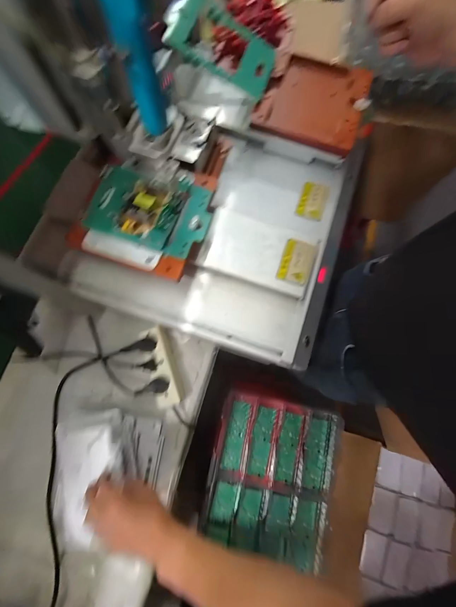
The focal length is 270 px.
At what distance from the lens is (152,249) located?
0.428 meters

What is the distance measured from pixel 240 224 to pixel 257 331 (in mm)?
202

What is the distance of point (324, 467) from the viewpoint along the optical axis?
81.5cm

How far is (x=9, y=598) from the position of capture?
496 millimetres

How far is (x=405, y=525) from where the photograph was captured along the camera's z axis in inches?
38.96

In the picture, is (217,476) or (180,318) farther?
(217,476)

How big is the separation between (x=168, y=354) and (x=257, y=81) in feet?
1.861

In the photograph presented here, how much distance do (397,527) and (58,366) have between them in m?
1.279

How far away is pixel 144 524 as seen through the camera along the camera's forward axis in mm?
368

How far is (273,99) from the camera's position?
0.513 meters

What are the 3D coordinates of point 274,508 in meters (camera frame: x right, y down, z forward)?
(0.136, 0.606, 0.783)

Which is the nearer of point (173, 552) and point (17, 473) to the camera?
point (173, 552)

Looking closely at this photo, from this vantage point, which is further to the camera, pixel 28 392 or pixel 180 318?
pixel 28 392

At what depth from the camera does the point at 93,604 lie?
1.645ft

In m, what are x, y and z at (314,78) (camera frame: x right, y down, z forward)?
(0.174, -0.451, 0.532)

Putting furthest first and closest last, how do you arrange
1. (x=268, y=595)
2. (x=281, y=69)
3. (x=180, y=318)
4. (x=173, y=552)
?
(x=281, y=69), (x=180, y=318), (x=173, y=552), (x=268, y=595)

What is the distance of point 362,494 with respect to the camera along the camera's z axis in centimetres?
82.6

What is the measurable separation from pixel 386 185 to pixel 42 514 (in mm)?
1173

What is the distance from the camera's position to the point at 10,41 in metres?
0.219

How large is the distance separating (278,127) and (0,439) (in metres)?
0.829

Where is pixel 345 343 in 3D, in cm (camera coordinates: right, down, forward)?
(24.5, 8.3, 55.2)

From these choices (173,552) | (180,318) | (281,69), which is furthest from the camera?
(281,69)

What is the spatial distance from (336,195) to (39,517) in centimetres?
89.6
